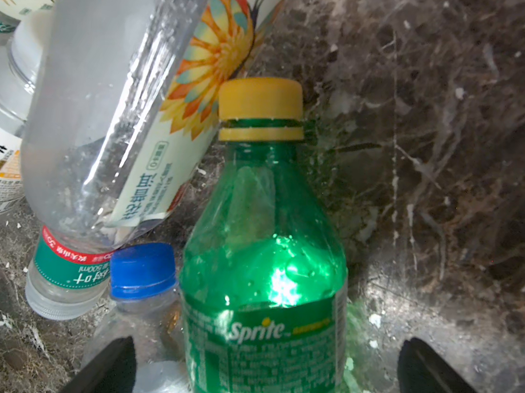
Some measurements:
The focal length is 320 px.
pre-approach fingertip alignment for the green yellow-capped bottle near (x=263, y=274) (centimeters; count right and down as positive) ... [-0.1, -1.8]
the green yellow-capped bottle near (x=263, y=274) forward distance from tips along the tool axis (centimeters) ... 1.2
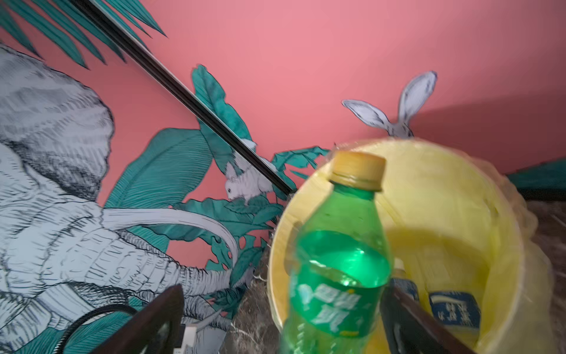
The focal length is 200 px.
the pale yellow plastic liner bag near (x=447, y=193) forward distance from tips along the tool axis (centimeters) ... 15.5
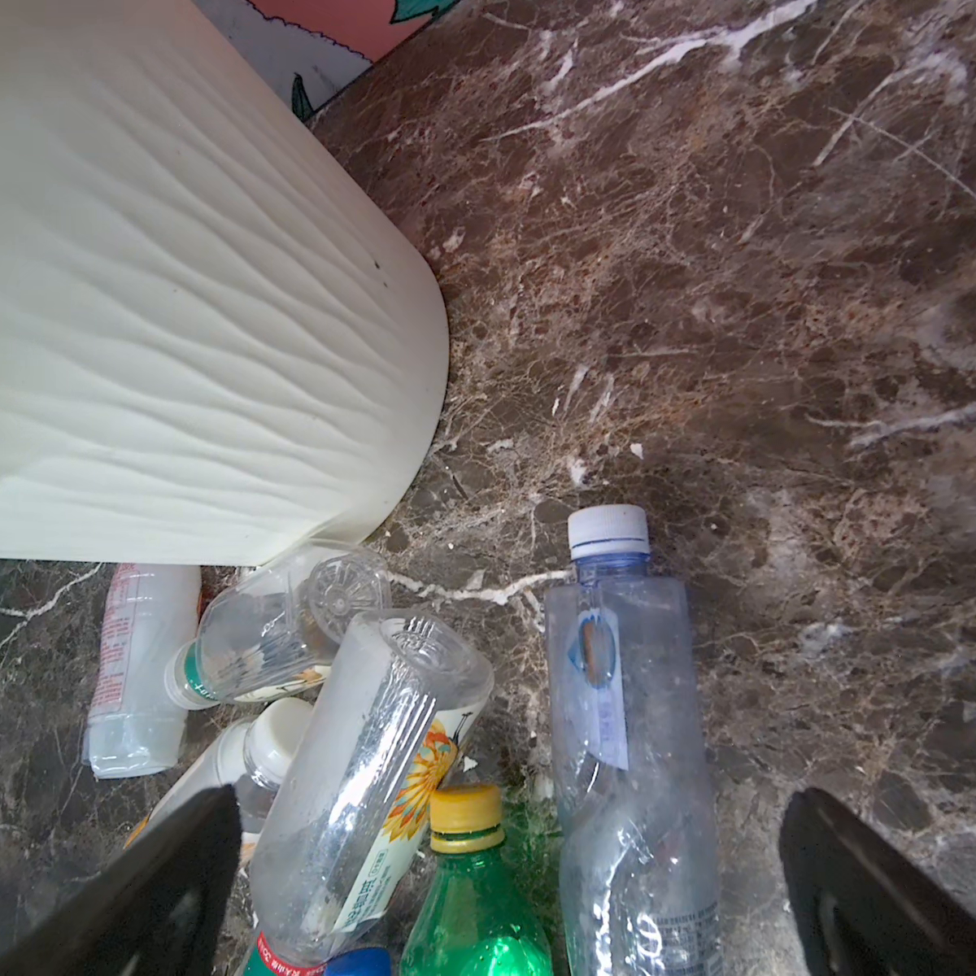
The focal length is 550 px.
the yellow cap near (x=467, y=808) forward distance from tips along the tool axis (centimeters) ... 8.4
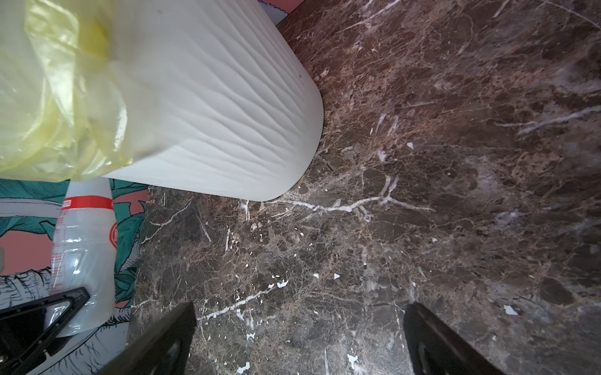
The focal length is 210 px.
the bottle near (x=84, y=244) forward distance from tips along the tool axis (centimeters) ... 13.2
